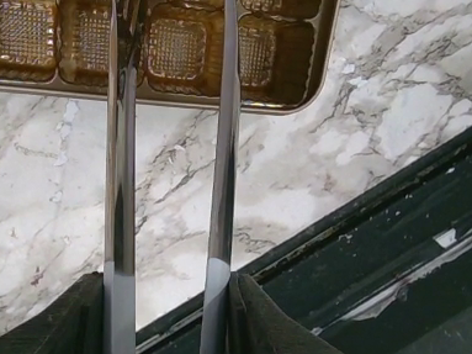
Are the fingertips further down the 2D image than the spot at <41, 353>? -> No.
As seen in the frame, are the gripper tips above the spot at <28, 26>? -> No.
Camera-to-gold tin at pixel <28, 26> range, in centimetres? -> 26 centimeters, roughly.
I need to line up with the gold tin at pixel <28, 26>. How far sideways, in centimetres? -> 8 centimeters to the left or so.
